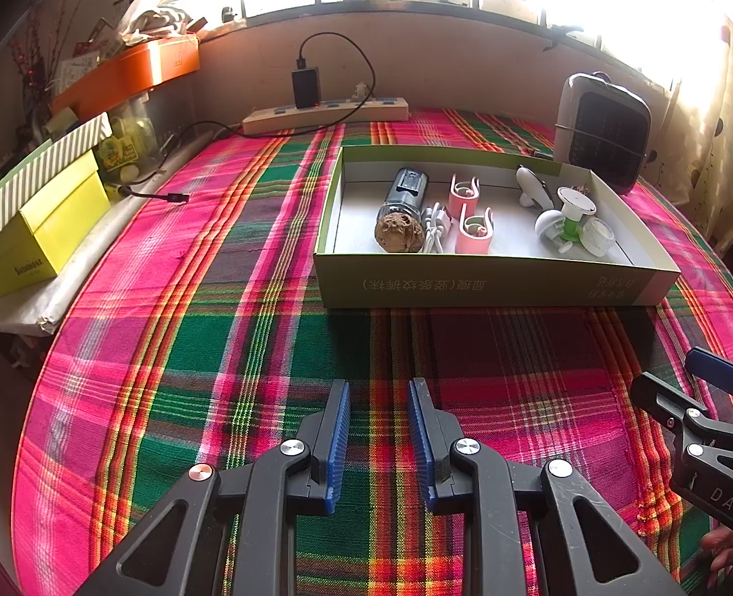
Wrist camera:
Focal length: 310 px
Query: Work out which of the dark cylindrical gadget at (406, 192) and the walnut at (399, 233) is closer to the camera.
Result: the walnut
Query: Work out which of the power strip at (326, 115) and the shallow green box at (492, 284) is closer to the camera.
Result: the shallow green box
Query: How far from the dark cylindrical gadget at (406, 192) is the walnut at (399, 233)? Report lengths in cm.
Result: 4.8 cm
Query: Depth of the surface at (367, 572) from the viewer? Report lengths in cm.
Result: 7.7 cm
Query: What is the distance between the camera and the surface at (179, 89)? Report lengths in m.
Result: 0.374 m
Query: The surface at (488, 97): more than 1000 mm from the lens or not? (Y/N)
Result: N
